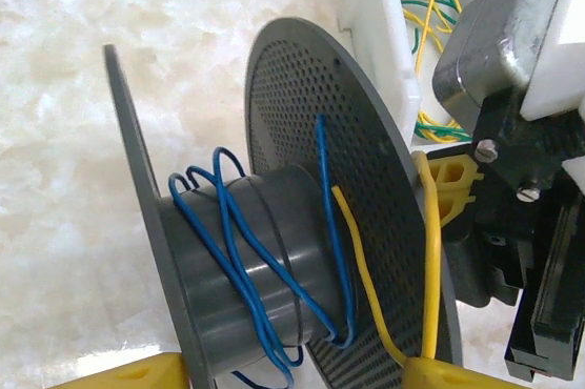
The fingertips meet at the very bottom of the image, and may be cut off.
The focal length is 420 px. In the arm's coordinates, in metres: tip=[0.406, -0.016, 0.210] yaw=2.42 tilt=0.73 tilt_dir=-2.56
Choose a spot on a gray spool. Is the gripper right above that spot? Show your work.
Gray spool: at (268, 295)
Spot straight below the gripper: (260, 359)
Gap right in the image ≈ 0.001 m
Gap up in the image ≈ 0.021 m
Image right, in the arm's axes = (cos(yaw), sin(yaw)) = (cos(2.42), sin(2.42)) = (-0.751, 0.661)
Image up, in the arm's axes = (-sin(yaw), cos(yaw)) = (-0.661, -0.751)
Move = gap right × image right + gap up × image up = 0.001 × (-0.751, 0.661) + 0.021 × (-0.661, -0.751) = (-0.015, -0.015) m
Goal = tip + move = (0.406, -0.016) + (-0.015, -0.015) = (0.391, -0.031) m
Length of the move = √((-0.015)² + (-0.015)²) = 0.021 m
Lined up (within 0.02 m)? 0.021 ≥ 0.02, so no
